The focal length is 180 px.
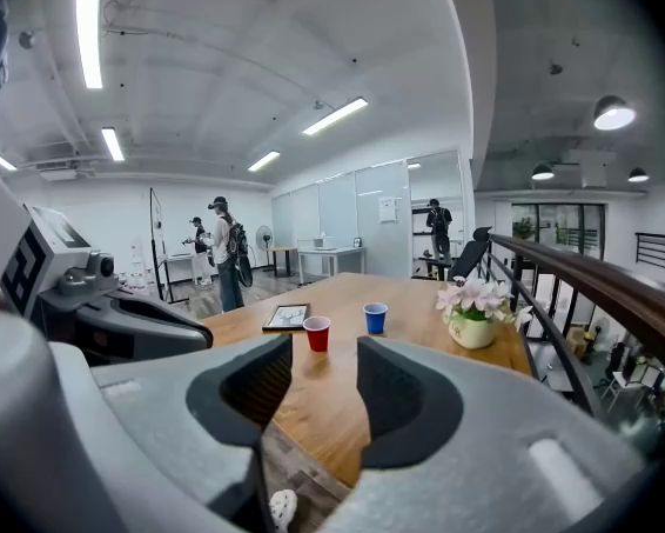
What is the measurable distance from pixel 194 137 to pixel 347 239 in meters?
4.449

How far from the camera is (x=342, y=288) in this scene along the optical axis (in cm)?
99.5

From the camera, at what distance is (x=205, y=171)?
147.15 inches

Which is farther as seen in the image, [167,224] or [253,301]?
[167,224]

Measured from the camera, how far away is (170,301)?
2.491 metres

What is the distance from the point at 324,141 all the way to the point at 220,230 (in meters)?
3.387

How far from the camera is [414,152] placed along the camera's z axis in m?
2.676

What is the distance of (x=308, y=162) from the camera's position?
422.3cm

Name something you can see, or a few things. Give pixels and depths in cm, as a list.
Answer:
- red cup (317, 332): 45.0 cm

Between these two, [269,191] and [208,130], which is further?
[269,191]

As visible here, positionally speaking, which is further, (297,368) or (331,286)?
(331,286)

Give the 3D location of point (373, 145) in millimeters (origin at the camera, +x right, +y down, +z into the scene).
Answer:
(864, -2452, 3102)

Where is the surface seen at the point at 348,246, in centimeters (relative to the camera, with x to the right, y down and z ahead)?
(35.4, -44.0, 388.9)

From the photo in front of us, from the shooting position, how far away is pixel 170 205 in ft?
11.261

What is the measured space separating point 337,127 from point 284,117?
121.0 cm

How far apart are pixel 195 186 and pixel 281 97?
3483 millimetres

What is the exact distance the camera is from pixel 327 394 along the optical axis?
32.6 cm

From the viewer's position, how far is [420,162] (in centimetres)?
290.8
